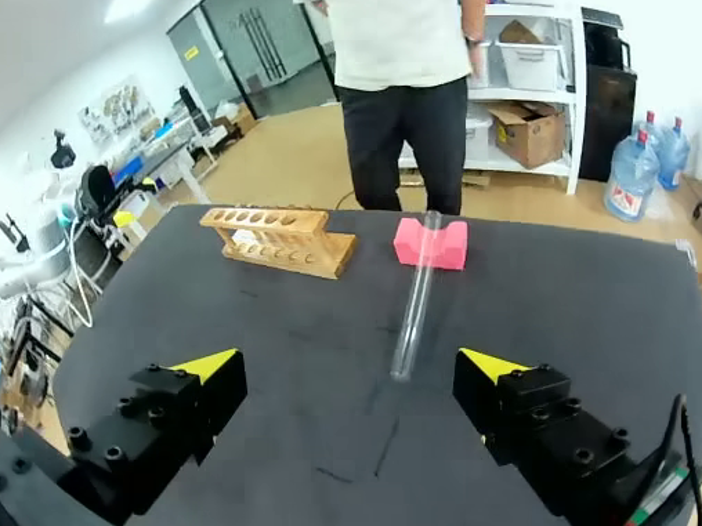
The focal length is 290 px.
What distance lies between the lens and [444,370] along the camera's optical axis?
25.6cm

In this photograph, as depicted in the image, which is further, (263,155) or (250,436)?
(263,155)

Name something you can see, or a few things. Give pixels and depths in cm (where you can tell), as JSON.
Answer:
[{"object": "rack", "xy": [279, 238]}, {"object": "tube", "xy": [413, 316], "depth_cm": 30.0}, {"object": "pink block", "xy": [433, 240], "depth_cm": 33.3}]

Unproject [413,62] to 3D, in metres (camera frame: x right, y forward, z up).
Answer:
(0.150, 0.575, 0.485)

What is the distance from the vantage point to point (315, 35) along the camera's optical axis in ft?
8.54

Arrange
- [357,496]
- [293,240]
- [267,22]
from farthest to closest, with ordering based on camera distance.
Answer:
[267,22], [293,240], [357,496]

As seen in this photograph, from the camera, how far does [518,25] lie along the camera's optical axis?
871mm

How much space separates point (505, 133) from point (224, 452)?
162.1cm

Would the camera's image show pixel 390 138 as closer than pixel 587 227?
Yes

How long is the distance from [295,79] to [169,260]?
11.778ft

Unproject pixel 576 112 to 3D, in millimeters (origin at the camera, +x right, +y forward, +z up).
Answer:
(1033, 902, 681)

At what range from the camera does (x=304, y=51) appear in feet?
9.37

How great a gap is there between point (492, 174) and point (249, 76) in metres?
3.62

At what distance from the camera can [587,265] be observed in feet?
0.86

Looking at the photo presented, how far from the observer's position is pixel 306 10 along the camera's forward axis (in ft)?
7.74

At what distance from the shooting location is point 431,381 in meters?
0.25

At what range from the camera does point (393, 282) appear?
0.34 metres

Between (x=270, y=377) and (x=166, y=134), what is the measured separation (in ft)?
11.37
